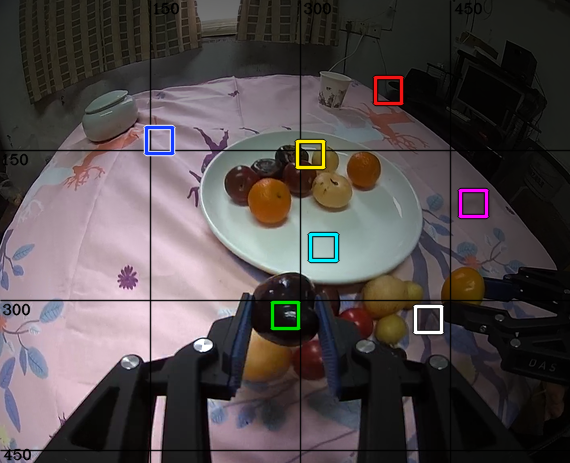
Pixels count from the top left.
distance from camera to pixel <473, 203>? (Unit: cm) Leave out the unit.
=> 31.6
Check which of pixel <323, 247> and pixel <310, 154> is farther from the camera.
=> pixel <310, 154>
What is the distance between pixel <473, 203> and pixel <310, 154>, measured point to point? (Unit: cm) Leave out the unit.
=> 28.1
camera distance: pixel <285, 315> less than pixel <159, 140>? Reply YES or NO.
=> YES
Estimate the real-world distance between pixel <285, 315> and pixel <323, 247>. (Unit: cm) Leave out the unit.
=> 14.8
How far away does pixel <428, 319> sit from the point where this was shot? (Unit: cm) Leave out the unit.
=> 20.0
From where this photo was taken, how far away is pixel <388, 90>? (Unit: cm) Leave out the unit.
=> 122.5
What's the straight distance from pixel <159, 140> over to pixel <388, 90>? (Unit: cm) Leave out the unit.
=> 137.7
